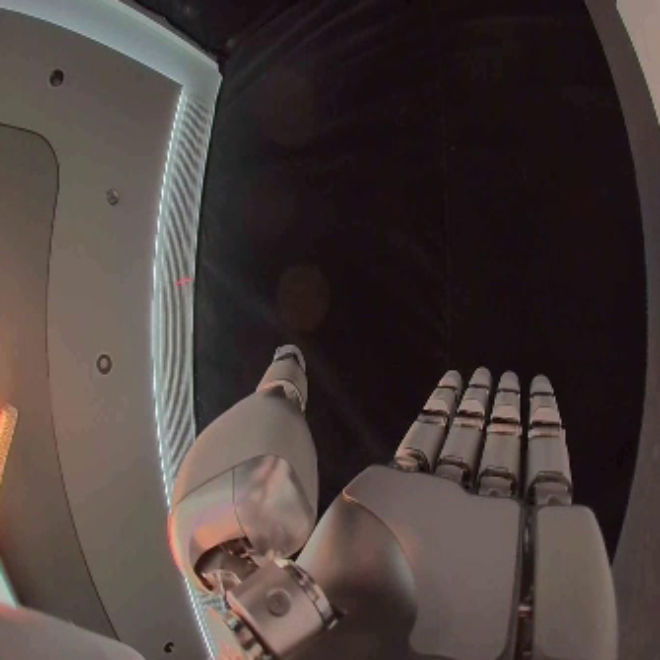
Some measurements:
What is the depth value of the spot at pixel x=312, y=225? 76.5 cm
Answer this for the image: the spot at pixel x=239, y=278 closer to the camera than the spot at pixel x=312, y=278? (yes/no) No
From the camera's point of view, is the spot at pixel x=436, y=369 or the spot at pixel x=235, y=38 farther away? The spot at pixel x=235, y=38
